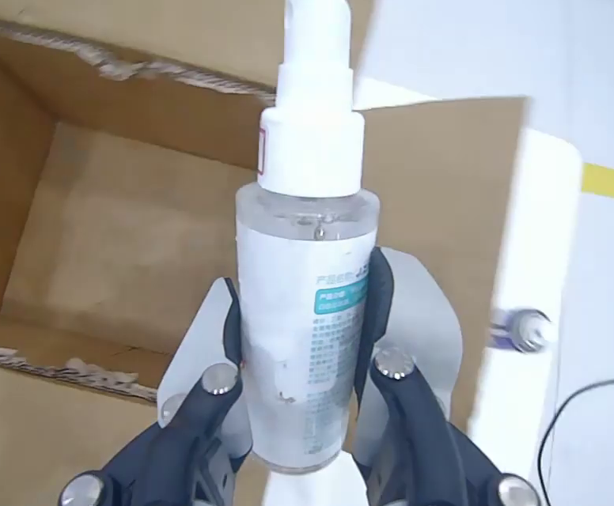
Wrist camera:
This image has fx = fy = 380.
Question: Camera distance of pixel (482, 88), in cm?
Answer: 114.7

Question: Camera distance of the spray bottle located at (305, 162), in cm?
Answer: 8.7

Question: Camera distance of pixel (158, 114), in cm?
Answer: 34.9

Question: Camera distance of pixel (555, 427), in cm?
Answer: 101.9

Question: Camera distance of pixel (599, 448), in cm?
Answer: 103.1

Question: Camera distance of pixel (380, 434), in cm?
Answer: 8.3

